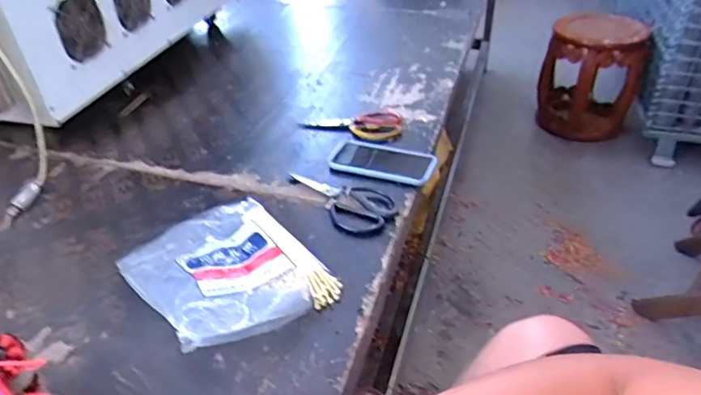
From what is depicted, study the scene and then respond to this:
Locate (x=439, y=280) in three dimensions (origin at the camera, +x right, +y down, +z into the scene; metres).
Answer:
(0.238, 0.221, 1.347)

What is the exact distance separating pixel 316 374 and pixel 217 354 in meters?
0.114

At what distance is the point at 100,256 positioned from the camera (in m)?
0.691

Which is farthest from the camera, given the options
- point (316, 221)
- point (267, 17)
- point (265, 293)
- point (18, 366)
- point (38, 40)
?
point (267, 17)

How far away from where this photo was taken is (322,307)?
59.7cm

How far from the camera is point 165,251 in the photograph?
2.213ft

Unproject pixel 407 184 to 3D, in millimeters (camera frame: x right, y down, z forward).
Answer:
(88, -19, 783)

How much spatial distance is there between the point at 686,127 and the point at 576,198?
40.7 centimetres

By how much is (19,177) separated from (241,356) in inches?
22.73

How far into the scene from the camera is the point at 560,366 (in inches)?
12.89

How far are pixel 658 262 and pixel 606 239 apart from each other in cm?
14.4

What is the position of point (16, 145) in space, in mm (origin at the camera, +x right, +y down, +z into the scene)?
(-599, -94, 908)

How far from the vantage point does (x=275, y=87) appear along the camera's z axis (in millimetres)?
1096

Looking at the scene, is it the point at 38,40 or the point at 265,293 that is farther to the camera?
the point at 38,40

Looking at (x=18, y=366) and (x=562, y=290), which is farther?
(x=562, y=290)

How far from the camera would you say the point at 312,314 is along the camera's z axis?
1.941 feet

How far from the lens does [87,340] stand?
0.577m

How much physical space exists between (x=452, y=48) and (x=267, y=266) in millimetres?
785

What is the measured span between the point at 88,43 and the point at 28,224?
36.9 centimetres

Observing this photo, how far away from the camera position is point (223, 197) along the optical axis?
2.551 feet

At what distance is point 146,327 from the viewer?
584mm

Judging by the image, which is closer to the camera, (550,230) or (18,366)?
(18,366)

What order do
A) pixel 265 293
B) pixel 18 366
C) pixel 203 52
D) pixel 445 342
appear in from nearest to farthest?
pixel 18 366 < pixel 265 293 < pixel 445 342 < pixel 203 52
